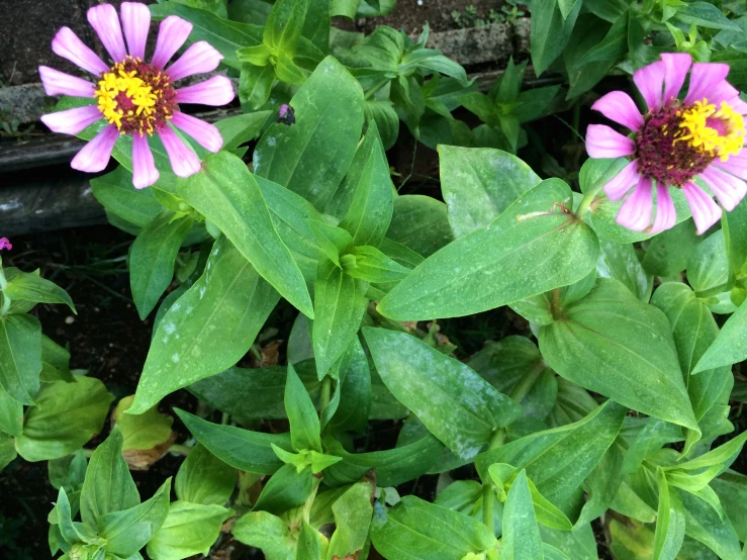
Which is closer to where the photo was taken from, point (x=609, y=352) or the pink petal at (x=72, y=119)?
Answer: the pink petal at (x=72, y=119)
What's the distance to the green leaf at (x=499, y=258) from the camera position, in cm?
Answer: 27.4 cm
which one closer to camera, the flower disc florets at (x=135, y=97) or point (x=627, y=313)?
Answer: the flower disc florets at (x=135, y=97)
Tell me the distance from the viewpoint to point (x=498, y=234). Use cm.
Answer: 27.4 cm
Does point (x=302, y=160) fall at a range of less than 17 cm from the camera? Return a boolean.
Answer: false
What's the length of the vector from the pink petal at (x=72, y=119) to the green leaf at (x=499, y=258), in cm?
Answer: 12.6 cm
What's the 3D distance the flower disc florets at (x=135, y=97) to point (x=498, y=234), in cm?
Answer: 10.8 cm
